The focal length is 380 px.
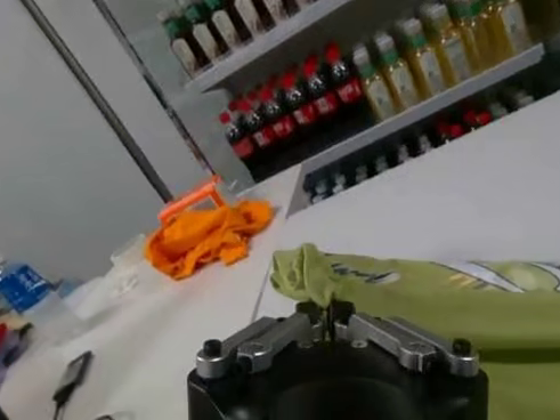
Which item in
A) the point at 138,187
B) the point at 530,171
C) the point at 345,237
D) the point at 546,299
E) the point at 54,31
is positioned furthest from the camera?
the point at 138,187

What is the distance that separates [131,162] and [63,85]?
44.6 cm

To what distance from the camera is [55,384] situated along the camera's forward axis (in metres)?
0.611

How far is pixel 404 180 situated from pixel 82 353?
60.1 centimetres

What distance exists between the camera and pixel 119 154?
1901 mm

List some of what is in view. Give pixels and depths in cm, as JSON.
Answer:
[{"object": "T-shirt", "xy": [540, 314], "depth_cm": 22.9}]

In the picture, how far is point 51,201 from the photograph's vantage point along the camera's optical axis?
2.081 meters

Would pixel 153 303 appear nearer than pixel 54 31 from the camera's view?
Yes

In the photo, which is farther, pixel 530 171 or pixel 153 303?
pixel 153 303

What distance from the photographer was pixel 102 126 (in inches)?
72.75

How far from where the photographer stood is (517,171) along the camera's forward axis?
40.8cm

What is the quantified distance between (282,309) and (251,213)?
0.317m

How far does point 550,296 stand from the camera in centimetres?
24.3

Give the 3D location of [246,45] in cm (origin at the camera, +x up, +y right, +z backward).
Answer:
(46.0, -9.1, -106.3)

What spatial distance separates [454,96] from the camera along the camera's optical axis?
986 millimetres

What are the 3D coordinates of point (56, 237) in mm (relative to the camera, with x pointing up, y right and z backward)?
(-159, -1262, -2188)

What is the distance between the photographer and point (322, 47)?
4.178 ft

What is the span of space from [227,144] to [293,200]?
1.978 ft
